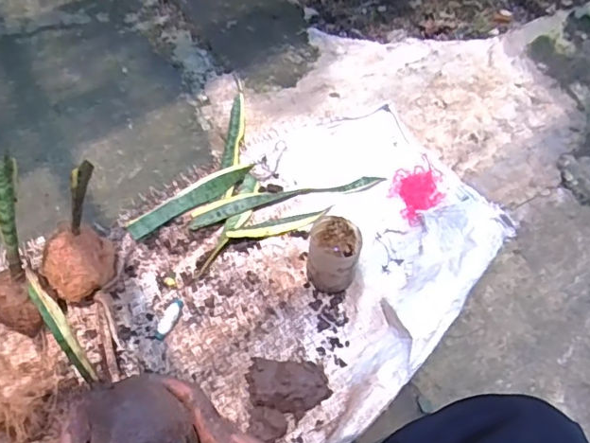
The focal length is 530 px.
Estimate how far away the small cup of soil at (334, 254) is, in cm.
71.6
